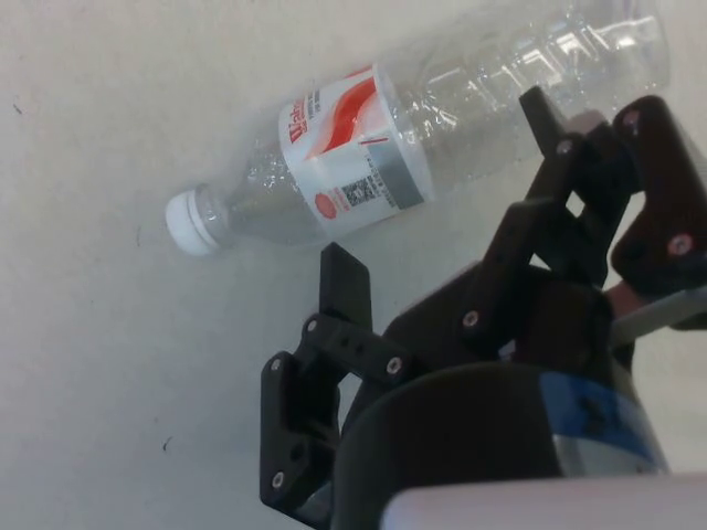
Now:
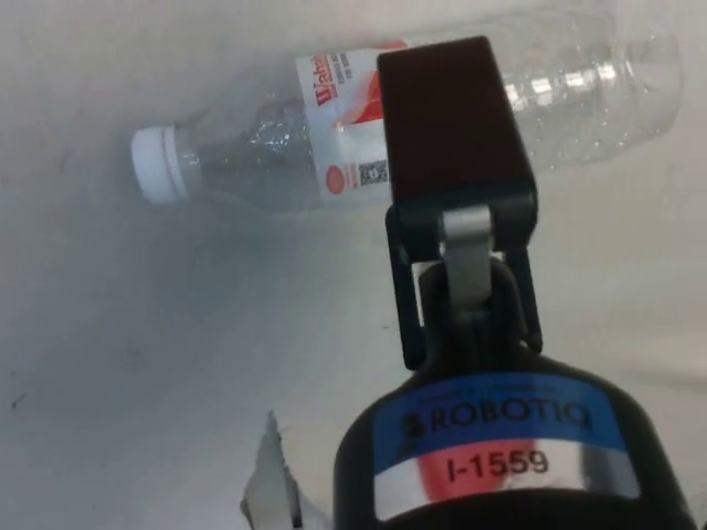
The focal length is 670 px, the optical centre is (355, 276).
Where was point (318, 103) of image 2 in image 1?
[291, 141]
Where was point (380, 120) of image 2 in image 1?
[349, 143]
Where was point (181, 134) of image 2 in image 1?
[203, 193]
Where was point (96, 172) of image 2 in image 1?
[165, 239]
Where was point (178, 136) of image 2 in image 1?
[198, 197]
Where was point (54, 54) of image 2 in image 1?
[103, 151]
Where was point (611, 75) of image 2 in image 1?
[571, 42]
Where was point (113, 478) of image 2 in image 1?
[264, 507]
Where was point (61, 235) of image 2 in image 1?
[155, 297]
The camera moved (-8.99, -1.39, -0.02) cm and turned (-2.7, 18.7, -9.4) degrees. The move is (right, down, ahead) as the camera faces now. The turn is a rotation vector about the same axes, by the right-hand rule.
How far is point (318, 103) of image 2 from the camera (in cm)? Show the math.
In image 1: (291, 141)
Lens distortion: small
Without the rotation = (291, 141) rotated by (2.7, -18.7, 9.4) degrees = (83, 66)
Disparity in x = 83 - 318 = -235 px
Pixels from centre = 83 - 355 = -272 px
Depth = (focal length * move right - pixels from centre * move ahead) / disparity = (670 * (-8.99) - (-272) * (-0.02)) / (-235) = (-6023.3 - 5.44) / (-235) = -6028.74 / (-235) = 25.7 cm
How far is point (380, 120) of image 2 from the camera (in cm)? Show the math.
In image 1: (349, 143)
Lens distortion: small
Without the rotation = (349, 143) rotated by (2.7, -18.7, 9.4) degrees = (148, 84)
Disparity in x = 148 - 380 = -232 px
Pixels from centre = 148 - 355 = -207 px
Depth = (focal length * move right - pixels from centre * move ahead) / disparity = (670 * (-8.99) - (-207) * (-0.02)) / (-232) = (-6023.3 - 4.14) / (-232) = -6027.44 / (-232) = 26.0 cm
